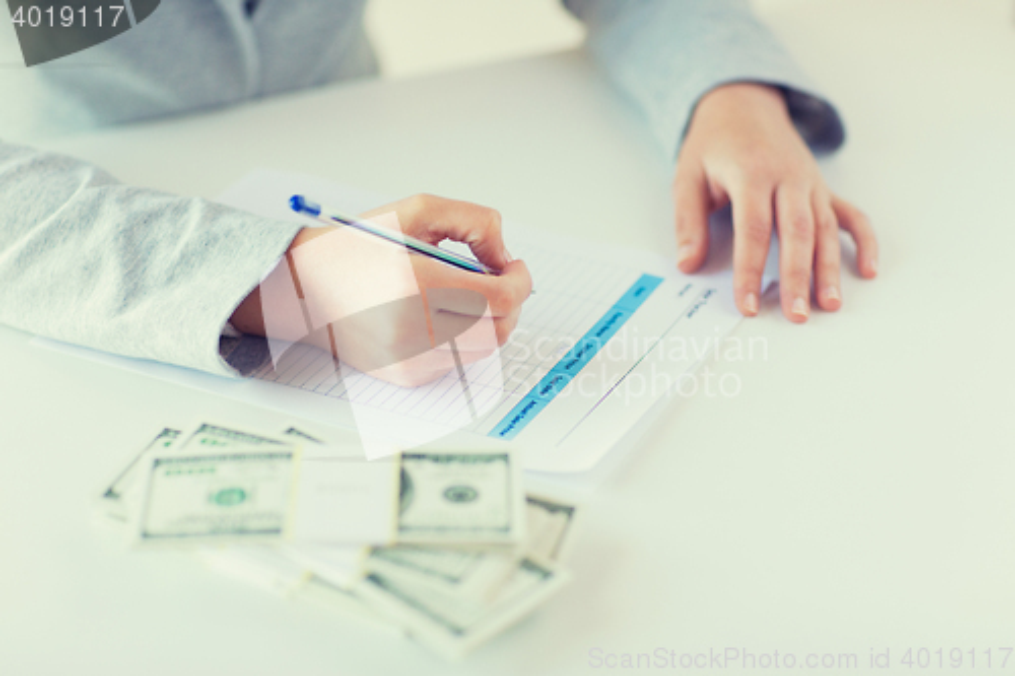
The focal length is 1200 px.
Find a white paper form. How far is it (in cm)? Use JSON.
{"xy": [530, 378], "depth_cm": 58.8}
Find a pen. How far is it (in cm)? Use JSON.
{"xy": [386, 234], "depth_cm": 56.5}
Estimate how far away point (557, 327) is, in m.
0.625
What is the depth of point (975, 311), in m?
0.633
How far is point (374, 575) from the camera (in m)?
0.461
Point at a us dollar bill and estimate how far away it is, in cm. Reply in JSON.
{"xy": [461, 614], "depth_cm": 45.9}
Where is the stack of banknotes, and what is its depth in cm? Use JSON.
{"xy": [356, 526], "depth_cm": 46.5}
